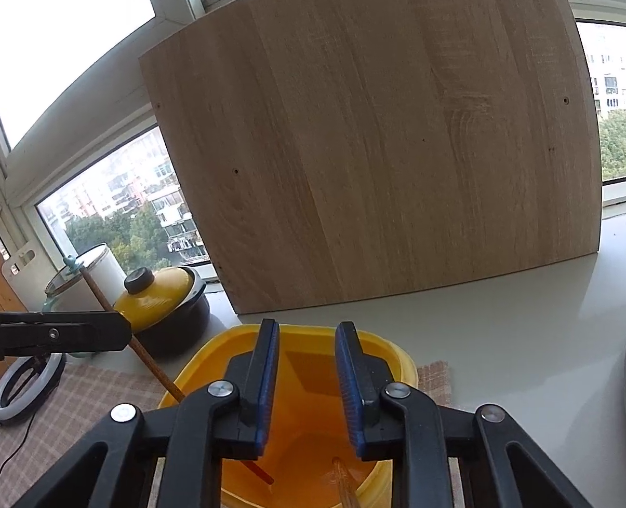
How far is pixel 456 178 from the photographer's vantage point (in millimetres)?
324

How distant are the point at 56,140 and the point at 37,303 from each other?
1.503 feet

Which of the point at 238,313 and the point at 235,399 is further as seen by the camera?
the point at 238,313

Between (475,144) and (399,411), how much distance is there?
1.045 ft

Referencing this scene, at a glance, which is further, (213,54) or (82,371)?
(82,371)

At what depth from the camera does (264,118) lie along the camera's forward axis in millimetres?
337

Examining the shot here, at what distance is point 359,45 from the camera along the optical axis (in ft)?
0.916

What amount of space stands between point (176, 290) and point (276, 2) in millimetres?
398

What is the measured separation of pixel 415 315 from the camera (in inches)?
14.41

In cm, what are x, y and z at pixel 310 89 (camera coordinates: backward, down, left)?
(-31.2, -17.7, 0.2)

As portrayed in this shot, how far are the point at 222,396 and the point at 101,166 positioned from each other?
65.2cm

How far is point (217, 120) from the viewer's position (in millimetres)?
348

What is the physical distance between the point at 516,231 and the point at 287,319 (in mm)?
325

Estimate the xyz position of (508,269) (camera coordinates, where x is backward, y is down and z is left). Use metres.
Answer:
(-0.357, 0.021, -0.252)

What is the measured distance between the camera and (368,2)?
0.833 ft

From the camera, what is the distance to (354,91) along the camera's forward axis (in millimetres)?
304

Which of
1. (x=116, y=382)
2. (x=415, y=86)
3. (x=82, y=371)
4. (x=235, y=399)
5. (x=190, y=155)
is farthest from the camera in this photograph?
(x=82, y=371)

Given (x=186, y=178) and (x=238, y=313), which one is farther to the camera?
(x=238, y=313)

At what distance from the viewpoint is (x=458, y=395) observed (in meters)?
0.258

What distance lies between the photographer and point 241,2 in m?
0.274

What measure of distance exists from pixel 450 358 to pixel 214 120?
378 millimetres

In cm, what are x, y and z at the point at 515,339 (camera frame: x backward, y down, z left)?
(-28.1, 9.1, -21.5)

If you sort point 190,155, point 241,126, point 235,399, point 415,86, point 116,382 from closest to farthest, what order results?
point 235,399
point 415,86
point 241,126
point 190,155
point 116,382
